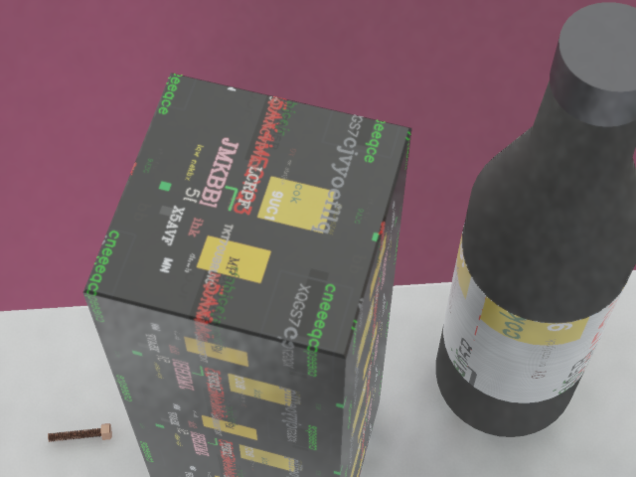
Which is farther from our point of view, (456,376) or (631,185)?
(456,376)

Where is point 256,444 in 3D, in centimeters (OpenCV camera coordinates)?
(-1.9, 6.5, 40.8)

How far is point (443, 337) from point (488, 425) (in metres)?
0.045

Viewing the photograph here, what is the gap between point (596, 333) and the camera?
46.6 cm

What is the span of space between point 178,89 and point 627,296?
28.0 cm

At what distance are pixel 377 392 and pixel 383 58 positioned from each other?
1.183m

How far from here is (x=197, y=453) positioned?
434 millimetres

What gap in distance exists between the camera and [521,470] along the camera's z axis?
0.536 meters

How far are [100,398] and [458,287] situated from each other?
17.1 centimetres

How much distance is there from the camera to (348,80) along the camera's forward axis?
164.0cm

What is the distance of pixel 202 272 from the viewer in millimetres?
340

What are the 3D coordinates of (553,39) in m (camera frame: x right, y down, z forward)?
(0.303, -0.257, 1.671)

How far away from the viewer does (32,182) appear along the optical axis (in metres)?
1.569

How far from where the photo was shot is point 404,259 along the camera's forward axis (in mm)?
1520

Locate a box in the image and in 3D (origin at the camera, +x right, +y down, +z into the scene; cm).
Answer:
(251, 283), at (-1.7, 1.2, 33.8)

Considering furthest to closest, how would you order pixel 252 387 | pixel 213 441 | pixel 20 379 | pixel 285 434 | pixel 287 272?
pixel 20 379, pixel 213 441, pixel 285 434, pixel 252 387, pixel 287 272

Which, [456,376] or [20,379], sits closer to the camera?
[456,376]

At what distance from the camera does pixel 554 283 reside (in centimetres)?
41.8
